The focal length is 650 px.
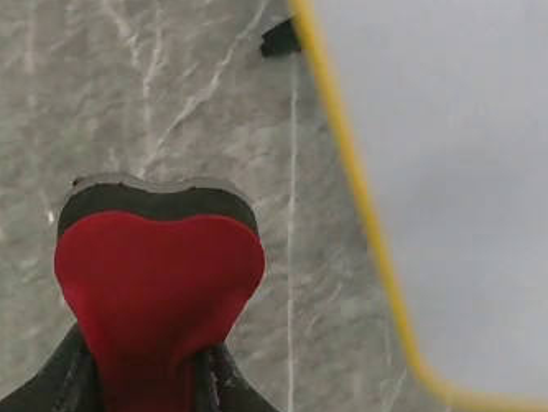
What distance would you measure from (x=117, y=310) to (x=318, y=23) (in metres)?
0.161

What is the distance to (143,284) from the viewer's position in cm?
11.4

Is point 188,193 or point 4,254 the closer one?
point 188,193

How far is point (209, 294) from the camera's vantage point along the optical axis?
11.8 cm

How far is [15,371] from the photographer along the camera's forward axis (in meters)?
0.391

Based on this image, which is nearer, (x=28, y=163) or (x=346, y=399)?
(x=28, y=163)

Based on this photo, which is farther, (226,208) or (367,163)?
(367,163)

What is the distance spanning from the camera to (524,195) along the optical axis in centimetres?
22.4

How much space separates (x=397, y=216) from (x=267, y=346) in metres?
0.221

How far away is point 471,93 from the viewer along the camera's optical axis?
0.219m

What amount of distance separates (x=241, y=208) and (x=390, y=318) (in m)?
0.386

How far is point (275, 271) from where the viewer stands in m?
0.458

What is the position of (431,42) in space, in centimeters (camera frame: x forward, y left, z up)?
(22.0, -4.9, 5.2)

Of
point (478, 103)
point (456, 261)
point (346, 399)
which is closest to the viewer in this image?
point (478, 103)

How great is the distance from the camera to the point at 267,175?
0.464 meters

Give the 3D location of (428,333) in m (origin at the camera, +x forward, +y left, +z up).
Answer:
(0.272, -0.063, -0.053)

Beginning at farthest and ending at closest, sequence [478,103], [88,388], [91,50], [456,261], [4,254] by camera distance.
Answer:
1. [91,50]
2. [4,254]
3. [456,261]
4. [478,103]
5. [88,388]

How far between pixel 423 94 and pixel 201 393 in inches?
6.08

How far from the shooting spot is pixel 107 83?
432 millimetres

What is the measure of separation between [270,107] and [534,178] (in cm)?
27.1

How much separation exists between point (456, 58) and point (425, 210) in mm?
57

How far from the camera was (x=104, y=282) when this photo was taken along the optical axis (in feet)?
0.369

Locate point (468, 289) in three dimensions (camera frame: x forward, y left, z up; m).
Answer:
(0.251, -0.072, -0.032)
